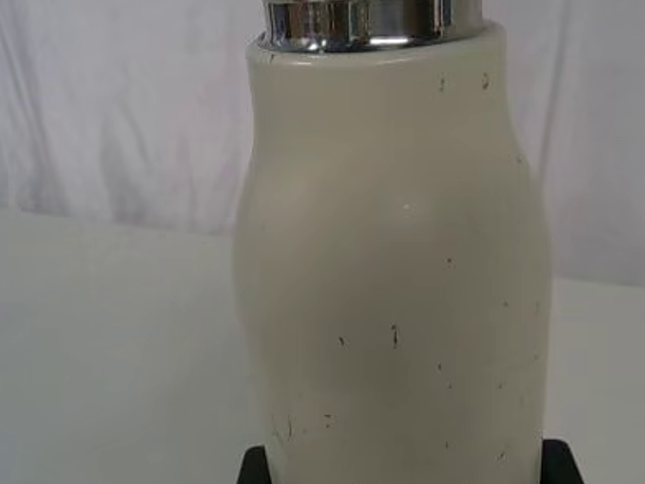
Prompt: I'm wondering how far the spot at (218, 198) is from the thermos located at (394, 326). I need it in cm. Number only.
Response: 52.8

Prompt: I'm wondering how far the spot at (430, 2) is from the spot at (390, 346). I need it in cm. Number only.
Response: 6.0

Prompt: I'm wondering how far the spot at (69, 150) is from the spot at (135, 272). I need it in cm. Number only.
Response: 23.2

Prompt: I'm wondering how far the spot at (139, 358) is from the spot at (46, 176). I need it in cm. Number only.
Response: 38.7

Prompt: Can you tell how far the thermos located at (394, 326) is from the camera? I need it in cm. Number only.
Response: 11.5

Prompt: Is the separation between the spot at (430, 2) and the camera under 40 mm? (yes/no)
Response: No

